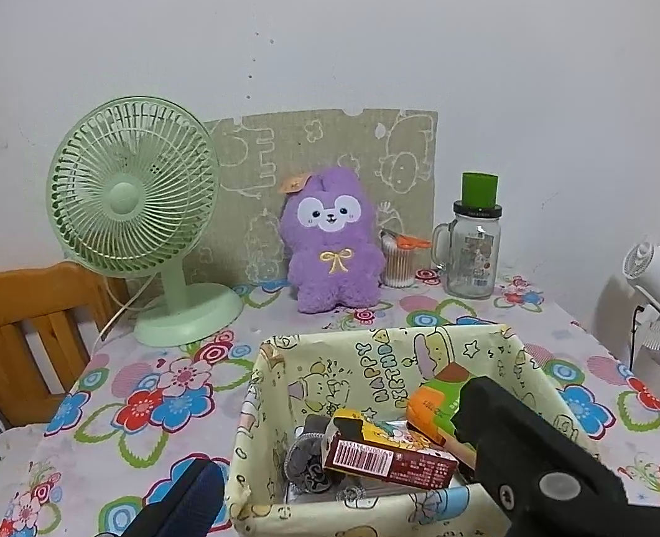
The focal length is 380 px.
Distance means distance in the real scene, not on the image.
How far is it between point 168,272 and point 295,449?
1.214ft

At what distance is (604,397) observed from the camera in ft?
1.027

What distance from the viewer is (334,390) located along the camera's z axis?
0.290 meters

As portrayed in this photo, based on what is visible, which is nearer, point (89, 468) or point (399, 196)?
point (89, 468)

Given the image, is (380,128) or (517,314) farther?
(380,128)

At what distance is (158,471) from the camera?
27.7 cm

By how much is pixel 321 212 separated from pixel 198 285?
24.4cm

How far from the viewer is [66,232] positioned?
380mm

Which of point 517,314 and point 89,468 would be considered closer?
point 89,468

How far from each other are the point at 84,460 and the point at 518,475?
1.280 ft

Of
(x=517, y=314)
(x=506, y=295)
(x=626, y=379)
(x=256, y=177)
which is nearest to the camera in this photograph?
(x=626, y=379)

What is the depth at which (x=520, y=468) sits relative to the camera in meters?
0.059

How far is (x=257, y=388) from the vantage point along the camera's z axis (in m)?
0.231

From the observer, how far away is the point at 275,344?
27.9cm

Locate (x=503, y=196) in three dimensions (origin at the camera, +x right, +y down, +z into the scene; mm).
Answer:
(309, -144, 645)

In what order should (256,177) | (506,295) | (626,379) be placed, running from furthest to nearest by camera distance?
1. (256,177)
2. (506,295)
3. (626,379)

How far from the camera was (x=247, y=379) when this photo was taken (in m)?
0.400

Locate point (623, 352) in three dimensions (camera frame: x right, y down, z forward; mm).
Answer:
(671, 160, 676)

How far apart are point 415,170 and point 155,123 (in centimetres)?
41.6

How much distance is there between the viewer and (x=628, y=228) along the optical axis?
2.226ft

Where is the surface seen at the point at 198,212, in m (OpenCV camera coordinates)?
(-0.152, -0.070, 0.425)

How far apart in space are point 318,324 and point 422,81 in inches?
16.77

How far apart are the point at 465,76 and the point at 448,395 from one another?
0.564 meters
